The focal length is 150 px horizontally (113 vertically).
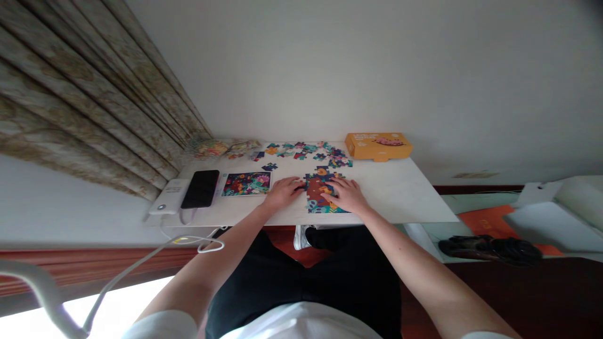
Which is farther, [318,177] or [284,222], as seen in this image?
[318,177]

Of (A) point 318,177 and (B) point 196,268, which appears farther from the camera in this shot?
(A) point 318,177

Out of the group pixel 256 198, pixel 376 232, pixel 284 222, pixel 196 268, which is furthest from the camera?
pixel 256 198

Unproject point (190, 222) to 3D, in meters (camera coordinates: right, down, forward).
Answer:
(-0.296, 0.190, 0.398)

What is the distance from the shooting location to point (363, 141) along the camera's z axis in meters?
0.58

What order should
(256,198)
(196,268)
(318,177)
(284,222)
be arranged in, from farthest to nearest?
(318,177) → (256,198) → (284,222) → (196,268)

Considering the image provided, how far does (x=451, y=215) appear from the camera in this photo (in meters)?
0.44

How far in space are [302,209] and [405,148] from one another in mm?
514

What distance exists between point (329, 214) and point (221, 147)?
0.51 metres

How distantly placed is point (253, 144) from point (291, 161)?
18.8 centimetres

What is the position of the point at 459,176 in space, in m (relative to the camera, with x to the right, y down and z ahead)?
(1.228, 0.064, 1.120)

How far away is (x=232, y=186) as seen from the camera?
19.82 inches

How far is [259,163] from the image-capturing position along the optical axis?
1.880 ft

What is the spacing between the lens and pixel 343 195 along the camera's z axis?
0.44 meters

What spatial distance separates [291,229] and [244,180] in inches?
26.96

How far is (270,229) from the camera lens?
98.9 cm

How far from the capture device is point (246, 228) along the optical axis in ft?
1.15

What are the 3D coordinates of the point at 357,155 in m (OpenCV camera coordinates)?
(0.231, -0.076, 0.578)

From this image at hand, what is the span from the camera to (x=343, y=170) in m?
0.55

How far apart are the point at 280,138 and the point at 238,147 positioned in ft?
0.62

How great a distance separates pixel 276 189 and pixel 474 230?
3.013 ft

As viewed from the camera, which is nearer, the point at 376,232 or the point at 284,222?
the point at 376,232

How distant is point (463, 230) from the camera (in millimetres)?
642
